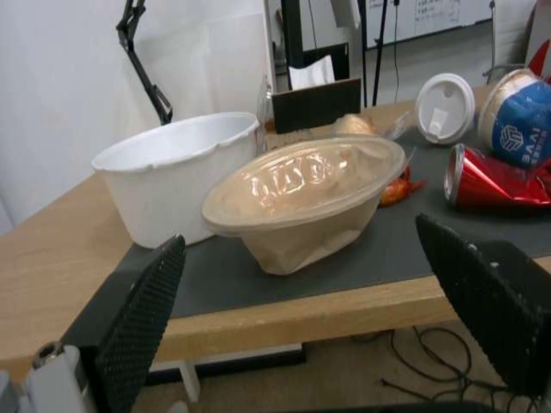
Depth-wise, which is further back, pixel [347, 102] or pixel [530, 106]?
pixel [347, 102]
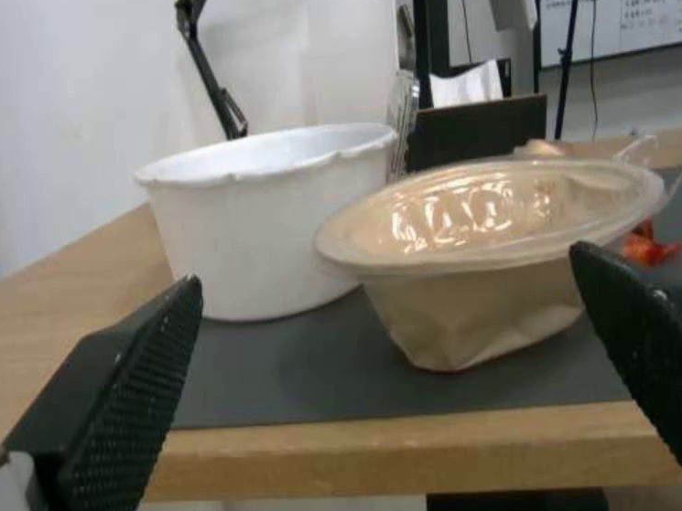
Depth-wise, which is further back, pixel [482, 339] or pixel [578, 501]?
pixel [578, 501]
